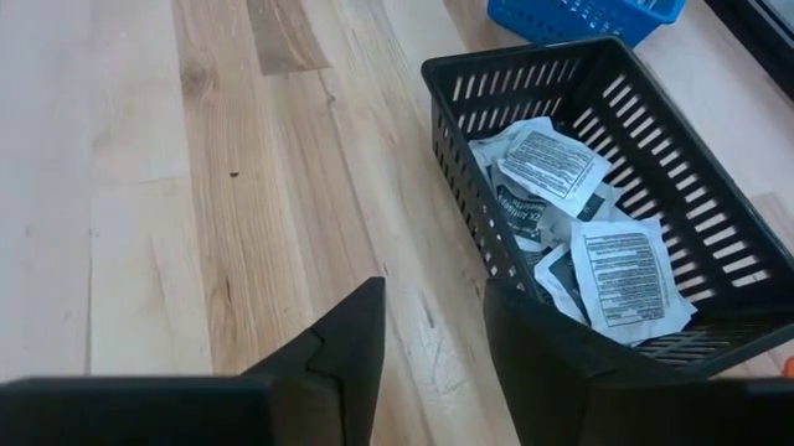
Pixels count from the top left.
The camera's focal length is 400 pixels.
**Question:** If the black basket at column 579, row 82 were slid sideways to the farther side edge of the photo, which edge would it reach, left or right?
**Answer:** Left.

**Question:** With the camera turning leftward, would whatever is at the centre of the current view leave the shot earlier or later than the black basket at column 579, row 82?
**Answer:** Later.

